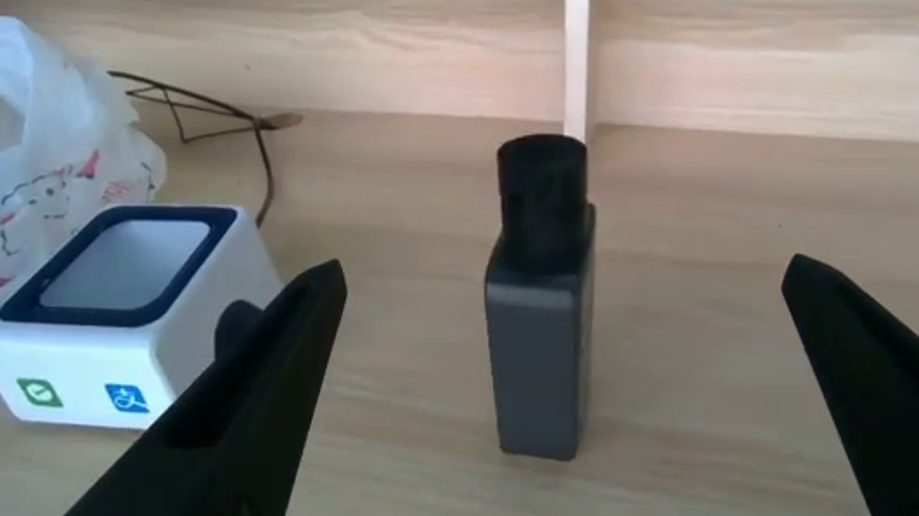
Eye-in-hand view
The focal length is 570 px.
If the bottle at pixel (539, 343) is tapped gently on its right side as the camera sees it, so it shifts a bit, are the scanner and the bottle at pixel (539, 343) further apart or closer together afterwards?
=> closer together
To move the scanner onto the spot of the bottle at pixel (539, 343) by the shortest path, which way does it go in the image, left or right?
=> right
